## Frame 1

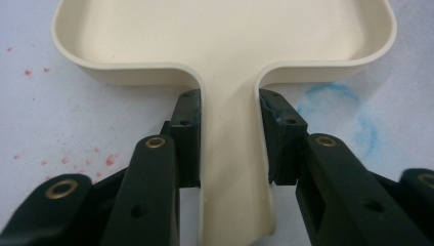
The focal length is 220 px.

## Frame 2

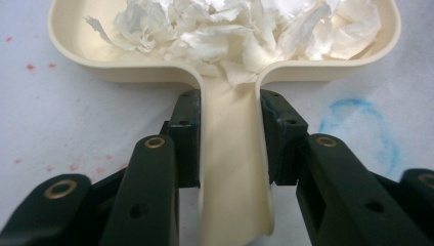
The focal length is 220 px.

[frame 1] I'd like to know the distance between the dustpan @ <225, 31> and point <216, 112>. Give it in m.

Roughly 0.050 meters.

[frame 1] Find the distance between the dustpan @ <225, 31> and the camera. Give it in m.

Depth: 0.125 meters.

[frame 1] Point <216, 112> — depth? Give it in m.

It's 0.108 meters away.

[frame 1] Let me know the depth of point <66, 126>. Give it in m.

Depth: 0.133 meters.

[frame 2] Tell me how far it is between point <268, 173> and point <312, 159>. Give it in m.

~0.020 meters

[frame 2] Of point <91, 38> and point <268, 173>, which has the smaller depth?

Point <268, 173>, by the look of it.

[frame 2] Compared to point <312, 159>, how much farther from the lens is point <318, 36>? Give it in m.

About 0.037 meters further away.

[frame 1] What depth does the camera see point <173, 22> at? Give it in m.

0.127 meters or so.

